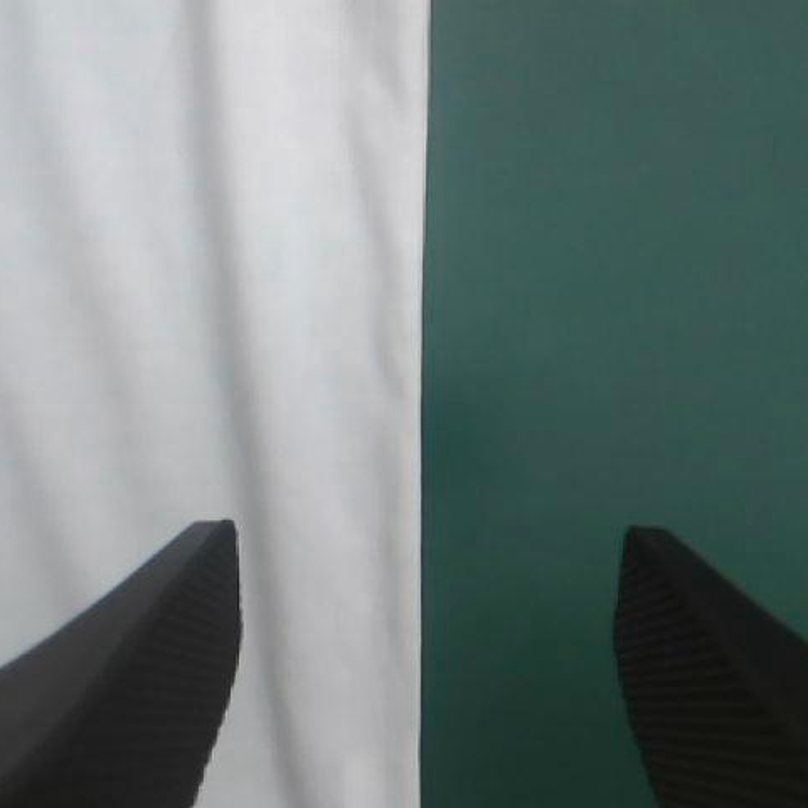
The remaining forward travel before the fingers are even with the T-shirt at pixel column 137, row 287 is 12.5 cm.
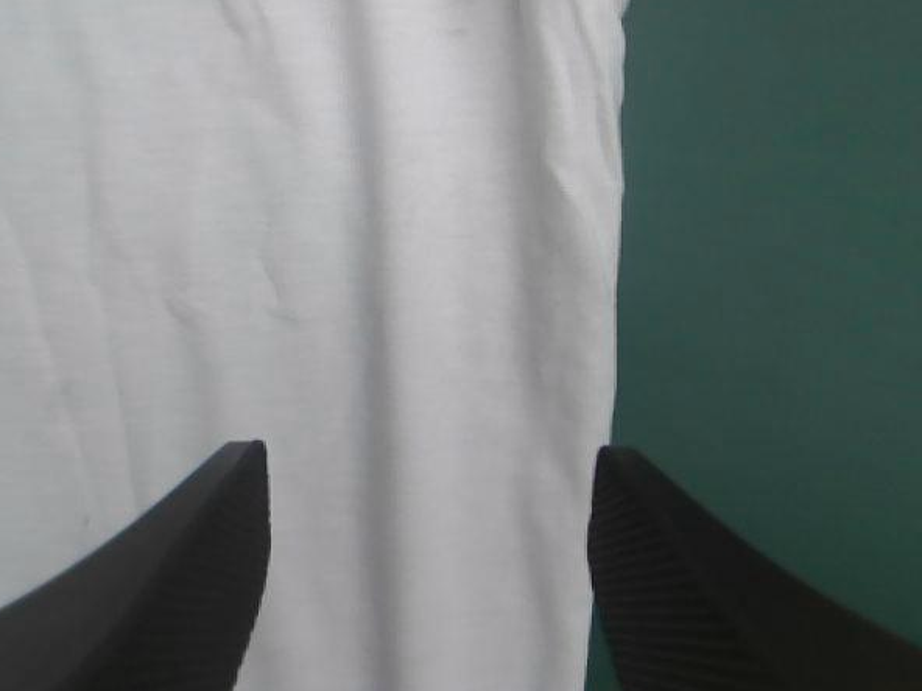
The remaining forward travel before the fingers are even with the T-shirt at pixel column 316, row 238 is 10.0 cm.
